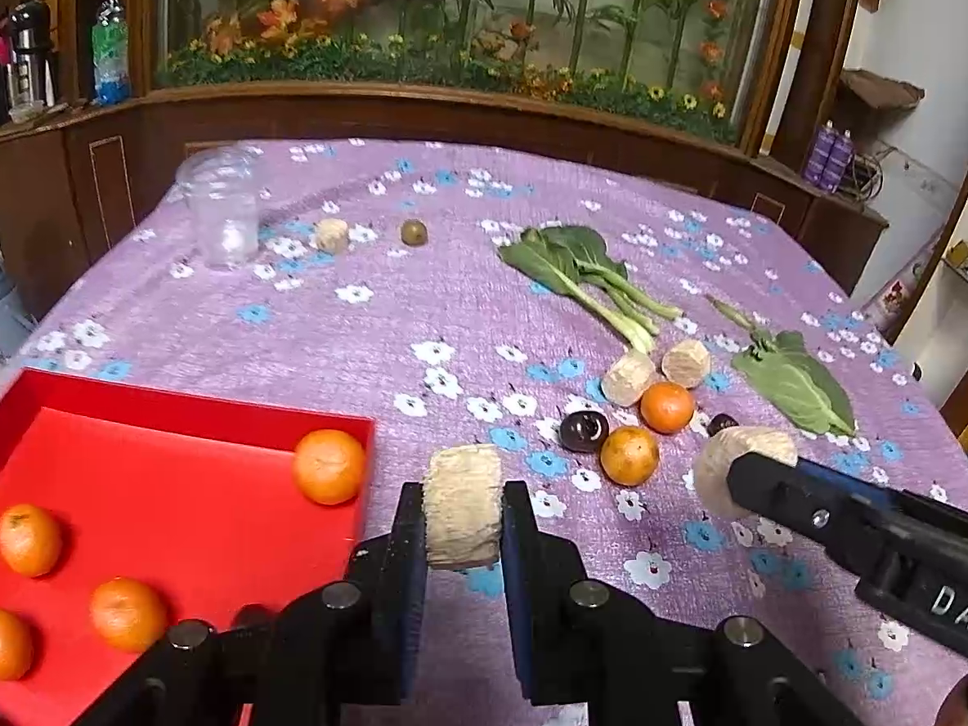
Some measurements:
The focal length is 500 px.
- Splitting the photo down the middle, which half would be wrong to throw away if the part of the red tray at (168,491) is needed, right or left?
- left
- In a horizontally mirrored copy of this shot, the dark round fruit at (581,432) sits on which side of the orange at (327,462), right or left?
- left
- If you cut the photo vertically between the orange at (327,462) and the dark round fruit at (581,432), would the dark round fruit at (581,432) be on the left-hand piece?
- no
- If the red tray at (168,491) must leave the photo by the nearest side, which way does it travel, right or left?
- left
